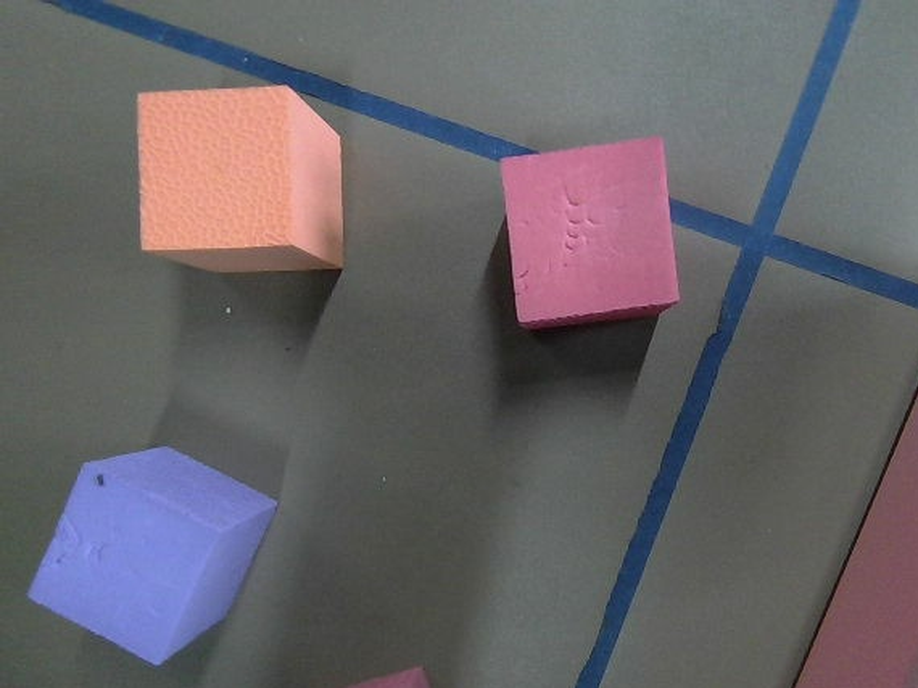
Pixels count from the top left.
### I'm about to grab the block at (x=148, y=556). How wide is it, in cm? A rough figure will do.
Around 8 cm.

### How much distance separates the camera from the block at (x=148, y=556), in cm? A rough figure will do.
Around 29 cm.

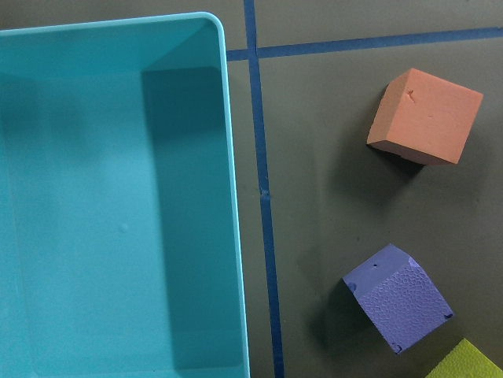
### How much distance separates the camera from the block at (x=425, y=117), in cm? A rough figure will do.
Around 30 cm.

